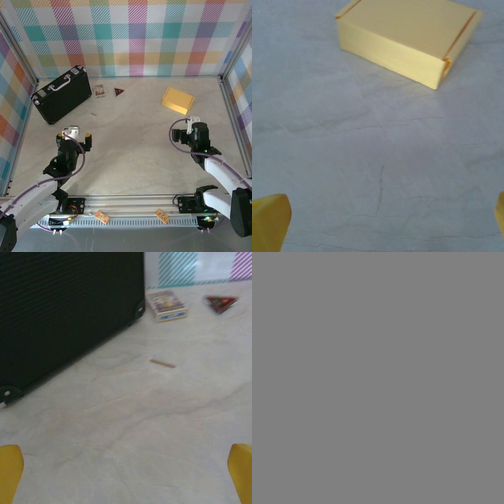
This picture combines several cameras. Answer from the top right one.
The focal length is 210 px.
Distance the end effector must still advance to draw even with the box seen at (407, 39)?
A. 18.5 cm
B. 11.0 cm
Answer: A
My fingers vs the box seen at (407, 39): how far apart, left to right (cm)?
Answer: 1.9 cm to the right.
